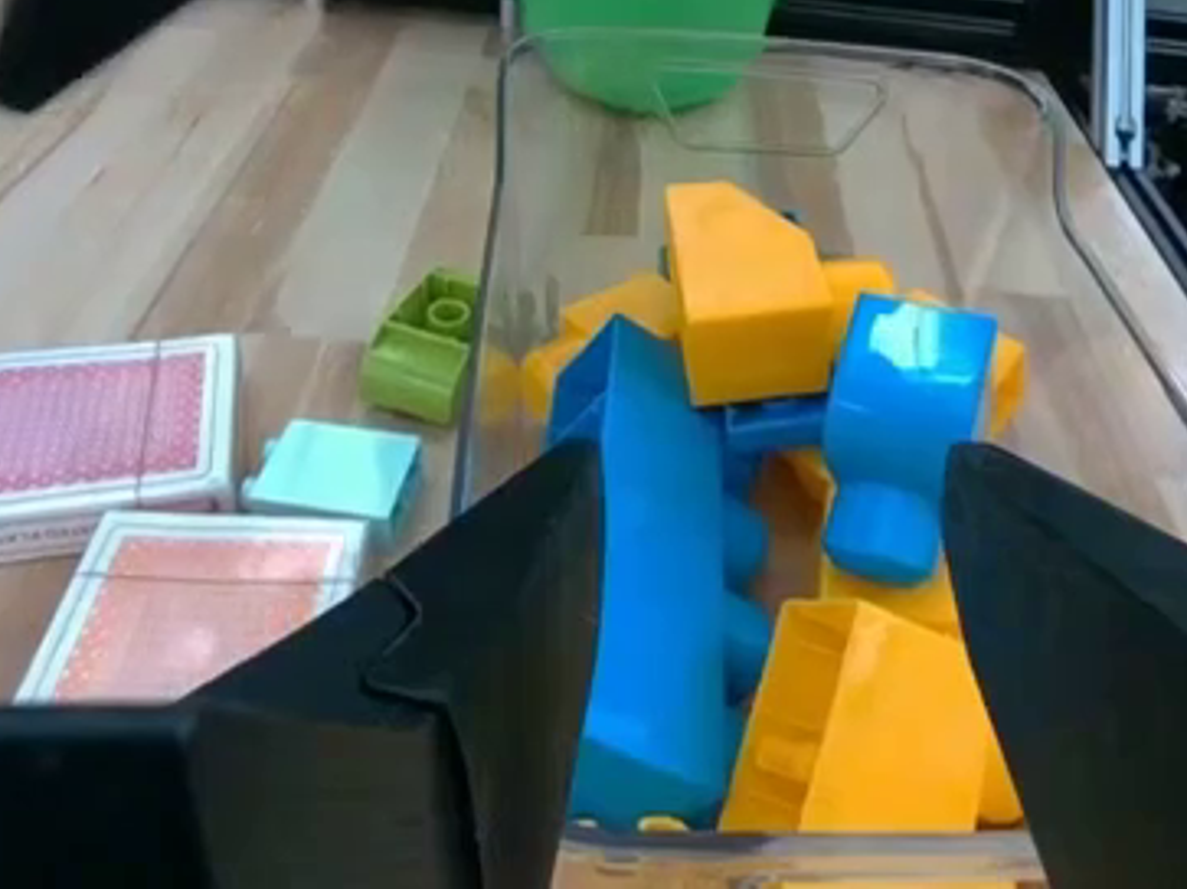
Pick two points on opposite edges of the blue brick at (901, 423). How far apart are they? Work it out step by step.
Real span ≈ 6.4 cm
Edges: (874, 581), (923, 304)
Apparent span = √((923 − 874)² + (581 − 304)²) = 281 px
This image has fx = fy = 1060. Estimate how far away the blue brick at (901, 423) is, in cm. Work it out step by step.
Depth = focal length × real span / apparent span = 1060 × 6.4 / 281 = 24.1 cm
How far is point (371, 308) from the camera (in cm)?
37.7
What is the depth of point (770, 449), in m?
0.286
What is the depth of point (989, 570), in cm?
9.3
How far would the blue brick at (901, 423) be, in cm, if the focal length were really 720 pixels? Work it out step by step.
Depth = focal length × real span / apparent span = 720 × 6.4 / 281 = 16.4 cm
